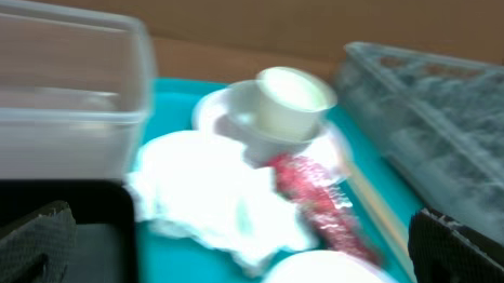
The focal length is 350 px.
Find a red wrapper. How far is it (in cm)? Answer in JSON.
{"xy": [303, 182], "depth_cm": 32.4}
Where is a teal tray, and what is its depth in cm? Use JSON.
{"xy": [178, 265], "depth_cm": 26.6}
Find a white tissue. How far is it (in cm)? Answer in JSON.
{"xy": [207, 199], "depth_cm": 28.3}
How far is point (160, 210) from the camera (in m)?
0.275
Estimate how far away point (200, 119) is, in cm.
39.9
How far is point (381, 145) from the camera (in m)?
0.452
